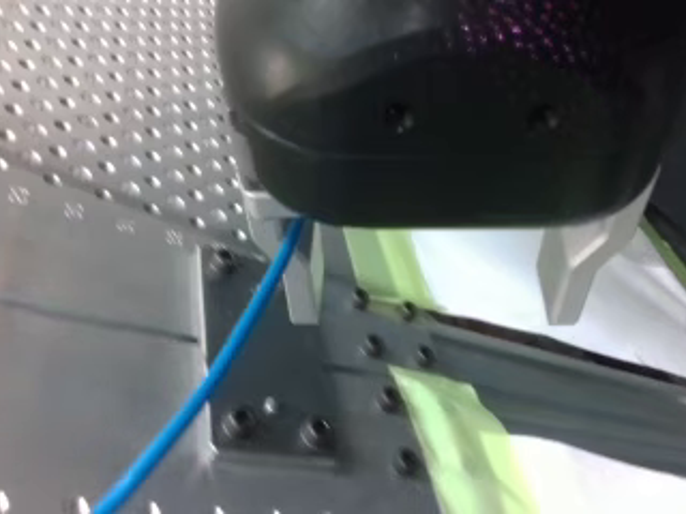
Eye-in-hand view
Q1. I want to know how far the surface at x=140, y=80 is from the camera. Answer in millimeters. Use a full sentence.
A1. From where the picture was taken, the surface at x=140, y=80 is about 365 mm away.

Q2. Estimate the extra distance from the camera to the surface at x=678, y=345 compared with the surface at x=99, y=155. Answer in millimeters. Use a full sentence.
A2. Behind the surface at x=99, y=155, at a greater camera distance, sits the surface at x=678, y=345, by 207 mm.

Q3. Tell me the distance from the viewpoint to the surface at x=31, y=268. Answer in millimeters. Use a full sentence.
A3. In camera coordinates, the surface at x=31, y=268 has a depth of 237 mm.

Q4. distance camera the surface at x=181, y=234
Answer in millimeters. Use a full sentence.
A4. The camera is separated from the surface at x=181, y=234 by 291 mm.

Q5. The surface at x=127, y=35 is how far from the camera? Answer in millimeters. Use a full sentence.
A5. The distance between the lens and the surface at x=127, y=35 is 394 mm.

Q6. how far between the surface at x=99, y=155 and the surface at x=31, y=268
Answer in millimeters. Use a full sentence.
A6. distance from the surface at x=99, y=155 to the surface at x=31, y=268 is roughly 82 mm

Q7. What's the camera depth reading for the surface at x=406, y=277? Answer in millimeters. Use a full sentence.
A7. The surface at x=406, y=277 lies at roughly 362 mm from the camera.

